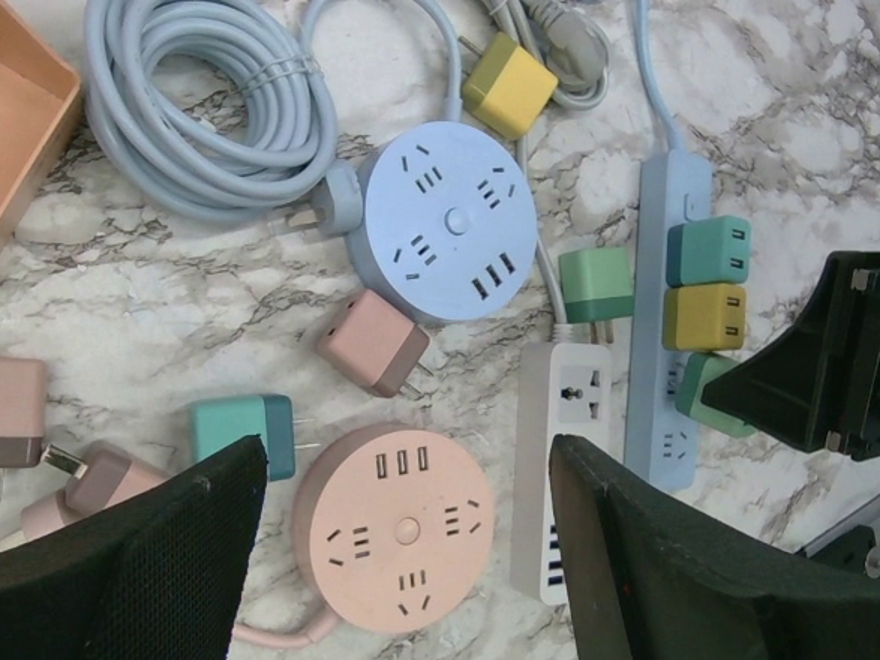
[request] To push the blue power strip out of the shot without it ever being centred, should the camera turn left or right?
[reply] left
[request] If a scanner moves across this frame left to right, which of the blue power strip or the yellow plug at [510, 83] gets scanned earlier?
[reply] the yellow plug
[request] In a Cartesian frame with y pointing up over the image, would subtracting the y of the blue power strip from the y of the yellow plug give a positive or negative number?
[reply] positive
